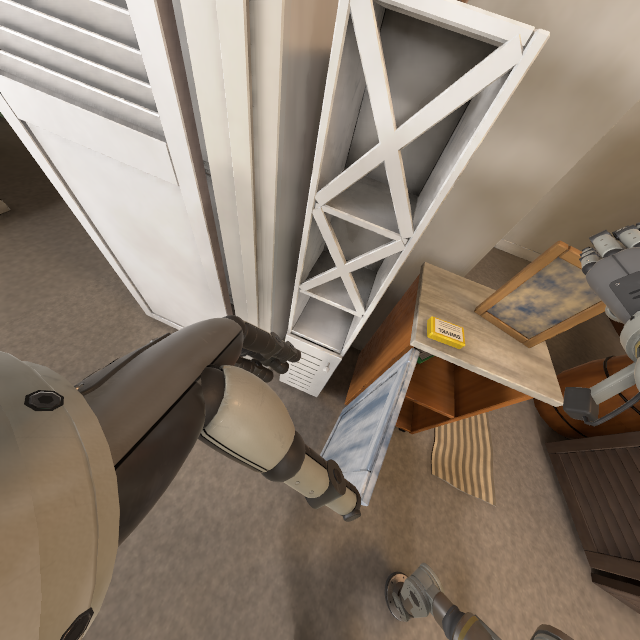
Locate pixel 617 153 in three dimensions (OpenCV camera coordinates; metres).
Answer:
(1.882, -1.054, 1.435)

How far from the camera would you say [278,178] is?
360 mm

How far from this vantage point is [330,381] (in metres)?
1.035

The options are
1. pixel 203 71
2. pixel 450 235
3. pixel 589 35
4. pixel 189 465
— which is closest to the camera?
pixel 203 71

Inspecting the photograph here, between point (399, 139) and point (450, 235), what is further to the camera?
point (450, 235)

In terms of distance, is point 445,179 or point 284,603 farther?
point 284,603

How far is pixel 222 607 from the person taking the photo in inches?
24.11

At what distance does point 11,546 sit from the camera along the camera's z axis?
2.3 cm

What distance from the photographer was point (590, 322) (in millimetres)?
1703

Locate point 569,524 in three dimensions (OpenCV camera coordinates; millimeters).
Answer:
(985, 807, 896)

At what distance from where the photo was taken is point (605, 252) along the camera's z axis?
0.757 feet

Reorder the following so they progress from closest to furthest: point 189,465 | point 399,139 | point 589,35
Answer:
point 399,139 → point 589,35 → point 189,465

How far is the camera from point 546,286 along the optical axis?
440 mm

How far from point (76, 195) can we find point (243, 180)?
0.555 meters

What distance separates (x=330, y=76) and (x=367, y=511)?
1.091 meters

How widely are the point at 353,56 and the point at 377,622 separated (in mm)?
1242

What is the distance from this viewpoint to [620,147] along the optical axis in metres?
1.414

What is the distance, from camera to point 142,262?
710mm

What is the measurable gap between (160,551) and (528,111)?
4.429 ft

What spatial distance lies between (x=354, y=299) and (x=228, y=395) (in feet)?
1.390

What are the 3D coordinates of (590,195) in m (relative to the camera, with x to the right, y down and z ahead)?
(1.926, -0.886, 1.615)

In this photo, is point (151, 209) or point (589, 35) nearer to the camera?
point (589, 35)

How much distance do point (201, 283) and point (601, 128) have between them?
3.002 feet
